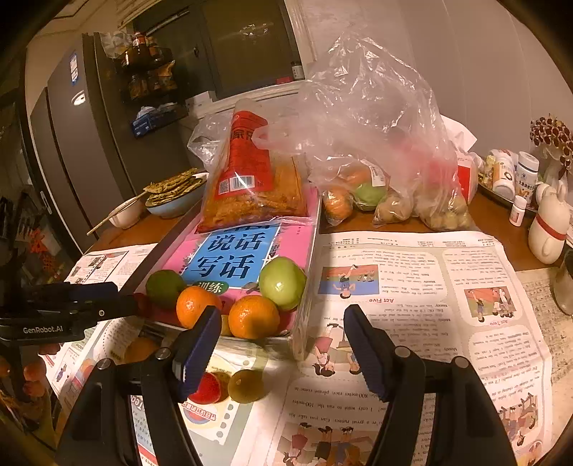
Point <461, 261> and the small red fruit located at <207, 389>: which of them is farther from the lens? point <461, 261>
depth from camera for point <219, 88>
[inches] 42.4
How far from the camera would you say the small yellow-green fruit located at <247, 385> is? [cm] 13.0
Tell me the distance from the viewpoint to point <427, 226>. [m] 0.255
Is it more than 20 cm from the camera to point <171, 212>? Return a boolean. true
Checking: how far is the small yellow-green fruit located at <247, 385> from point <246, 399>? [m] 0.011
